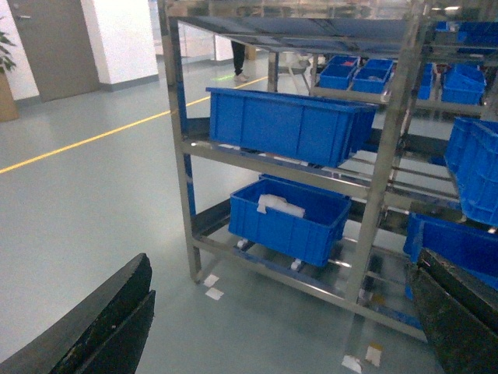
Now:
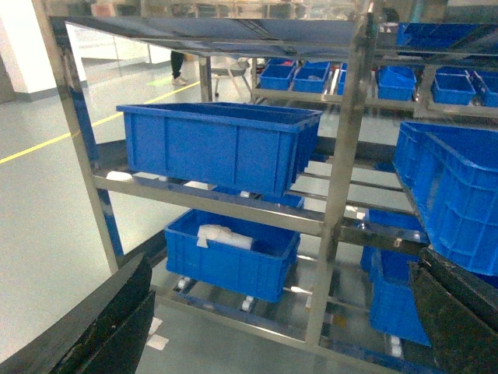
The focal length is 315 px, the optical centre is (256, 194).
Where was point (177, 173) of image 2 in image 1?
[249, 144]
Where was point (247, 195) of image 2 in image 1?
[306, 164]
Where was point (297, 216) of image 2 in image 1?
[347, 182]
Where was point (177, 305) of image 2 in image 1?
[236, 259]
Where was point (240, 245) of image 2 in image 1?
[293, 213]
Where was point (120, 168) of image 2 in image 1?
[203, 139]
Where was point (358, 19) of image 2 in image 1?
[412, 19]
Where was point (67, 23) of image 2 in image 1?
[179, 22]
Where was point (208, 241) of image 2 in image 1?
[266, 207]
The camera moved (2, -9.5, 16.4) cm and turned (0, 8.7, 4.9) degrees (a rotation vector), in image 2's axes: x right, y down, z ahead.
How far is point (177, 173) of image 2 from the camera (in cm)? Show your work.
In image 1: (249, 144)
Lens distortion: small
With the camera's turn undone = (249, 144) rotated by (0, -8.7, -4.9) degrees = (196, 146)
Disparity in y = 146 - 173 = -27 px
Pixels from centre = 146 - 194 = -48 px
Depth = (focal length × move down - pixels from centre × move ahead) / disparity = (315 × (-9.5) - (-48) × 16.4) / (-27) = (-2992.5 - (-787.2)) / (-27) = -2205.3 / (-27) = 81.7 cm
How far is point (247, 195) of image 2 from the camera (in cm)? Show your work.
In image 1: (306, 164)
Lens distortion: small
With the camera's turn undone = (306, 164) rotated by (0, -8.7, -4.9) degrees = (255, 162)
Disparity in y = 162 - 195 = -33 px
Pixels from centre = 162 - 194 = -32 px
Depth = (focal length × move down - pixels from centre × move ahead) / disparity = (315 × (-9.5) - (-32) × 16.4) / (-33) = (-2992.5 - (-524.8)) / (-33) = -2467.7 / (-33) = 74.8 cm
